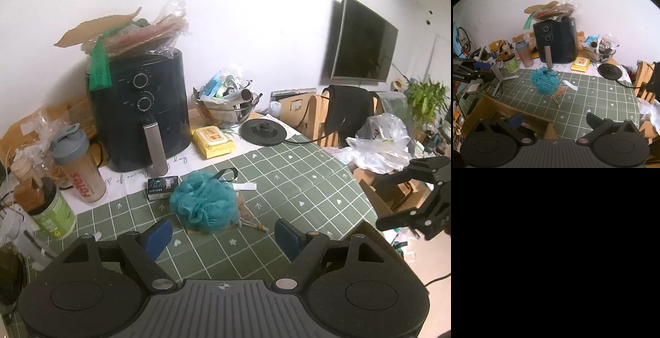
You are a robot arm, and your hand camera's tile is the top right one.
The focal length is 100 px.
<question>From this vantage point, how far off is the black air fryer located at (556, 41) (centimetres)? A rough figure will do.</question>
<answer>The depth is 49 cm.</answer>
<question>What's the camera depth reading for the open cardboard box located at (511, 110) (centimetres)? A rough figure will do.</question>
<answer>I'd say 22 cm.</answer>
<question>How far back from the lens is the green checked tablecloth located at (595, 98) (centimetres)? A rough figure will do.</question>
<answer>The camera is 39 cm from the green checked tablecloth located at (595, 98).</answer>
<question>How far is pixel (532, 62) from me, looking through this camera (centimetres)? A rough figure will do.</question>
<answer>Roughly 63 cm from the viewpoint.</answer>
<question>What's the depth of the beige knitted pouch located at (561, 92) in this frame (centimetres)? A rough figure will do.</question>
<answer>The camera is 44 cm from the beige knitted pouch located at (561, 92).</answer>
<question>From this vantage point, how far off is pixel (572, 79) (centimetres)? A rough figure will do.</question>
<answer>It's roughly 50 cm from the lens.</answer>
